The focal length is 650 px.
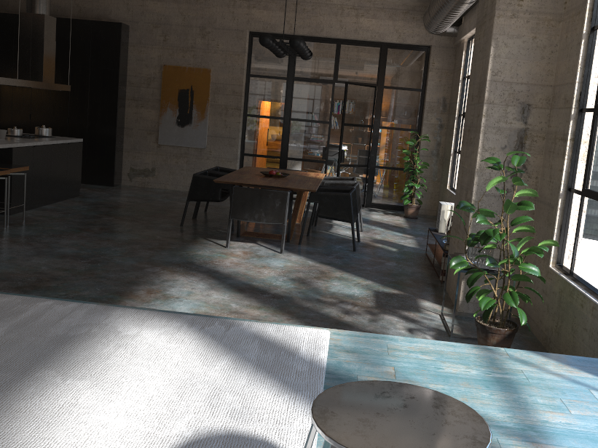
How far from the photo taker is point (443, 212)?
8.04 metres

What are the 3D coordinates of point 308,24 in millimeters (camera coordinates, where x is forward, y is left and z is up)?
(11758, -174, 3676)

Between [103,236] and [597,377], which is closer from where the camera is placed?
[597,377]

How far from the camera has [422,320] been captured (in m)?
5.59

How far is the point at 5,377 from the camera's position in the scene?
8.99ft

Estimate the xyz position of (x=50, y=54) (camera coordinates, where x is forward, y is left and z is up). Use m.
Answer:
(9.73, 3.76, 2.57)

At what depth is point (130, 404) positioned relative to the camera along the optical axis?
2.60 meters

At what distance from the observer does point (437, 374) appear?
10.5ft

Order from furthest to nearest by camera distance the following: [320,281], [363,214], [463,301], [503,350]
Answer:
[363,214] → [320,281] → [463,301] → [503,350]

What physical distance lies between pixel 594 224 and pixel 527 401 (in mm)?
2036

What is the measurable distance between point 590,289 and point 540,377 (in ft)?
4.72

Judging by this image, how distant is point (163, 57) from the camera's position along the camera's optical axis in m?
12.1

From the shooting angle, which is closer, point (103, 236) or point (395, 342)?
point (395, 342)

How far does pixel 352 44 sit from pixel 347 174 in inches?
96.2

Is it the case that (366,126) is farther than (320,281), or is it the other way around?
(366,126)

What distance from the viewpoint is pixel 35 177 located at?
29.9 feet

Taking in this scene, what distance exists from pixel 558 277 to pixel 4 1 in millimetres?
11456

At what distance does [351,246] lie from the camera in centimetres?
849

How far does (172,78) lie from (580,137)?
873 centimetres

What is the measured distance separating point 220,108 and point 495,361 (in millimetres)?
9519

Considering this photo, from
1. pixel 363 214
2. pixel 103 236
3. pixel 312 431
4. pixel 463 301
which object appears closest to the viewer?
pixel 312 431

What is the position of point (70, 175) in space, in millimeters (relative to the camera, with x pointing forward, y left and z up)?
(10228, 3614, 768)

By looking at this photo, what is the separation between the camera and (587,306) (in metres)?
4.35
